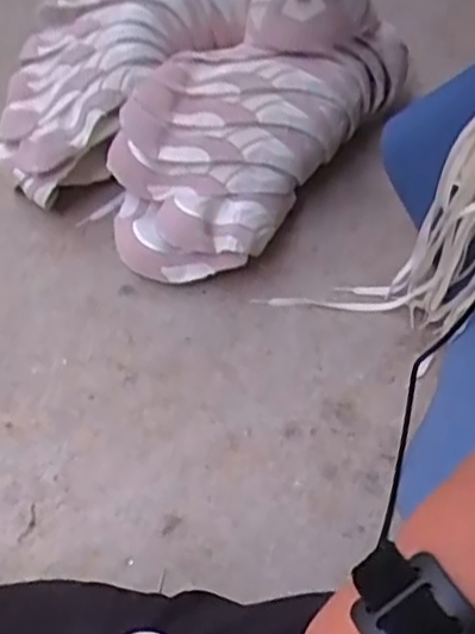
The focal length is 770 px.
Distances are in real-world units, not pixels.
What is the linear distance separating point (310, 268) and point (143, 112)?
0.784 ft

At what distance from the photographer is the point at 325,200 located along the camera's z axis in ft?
2.927

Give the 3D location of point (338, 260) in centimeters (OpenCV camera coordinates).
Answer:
(11.2, -6.2, 86.6)

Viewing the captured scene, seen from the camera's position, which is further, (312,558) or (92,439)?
(92,439)

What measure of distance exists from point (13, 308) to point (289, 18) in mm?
415

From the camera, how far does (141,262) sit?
82.8 cm

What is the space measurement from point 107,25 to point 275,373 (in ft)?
1.367

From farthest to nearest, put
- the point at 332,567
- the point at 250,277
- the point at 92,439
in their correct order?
the point at 250,277
the point at 92,439
the point at 332,567

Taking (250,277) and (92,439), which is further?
(250,277)

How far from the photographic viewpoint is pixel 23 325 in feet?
2.747

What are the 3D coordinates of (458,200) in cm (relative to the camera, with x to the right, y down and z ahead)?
(19.3, -10.0, 68.6)

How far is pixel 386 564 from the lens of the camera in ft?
0.874

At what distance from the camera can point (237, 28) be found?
90.9cm

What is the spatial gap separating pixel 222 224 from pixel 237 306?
89 millimetres

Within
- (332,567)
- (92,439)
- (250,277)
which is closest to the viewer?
(332,567)

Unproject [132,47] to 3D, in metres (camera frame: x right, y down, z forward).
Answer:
(-0.112, -0.287, 0.858)

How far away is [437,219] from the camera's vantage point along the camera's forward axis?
0.725 metres

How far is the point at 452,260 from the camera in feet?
2.365

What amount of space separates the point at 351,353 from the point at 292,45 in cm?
32.2

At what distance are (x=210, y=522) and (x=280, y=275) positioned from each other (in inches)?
11.06

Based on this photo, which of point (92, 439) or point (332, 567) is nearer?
point (332, 567)

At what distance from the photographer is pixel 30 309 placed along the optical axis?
84.9 cm

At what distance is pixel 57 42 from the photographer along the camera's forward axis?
88.0 centimetres
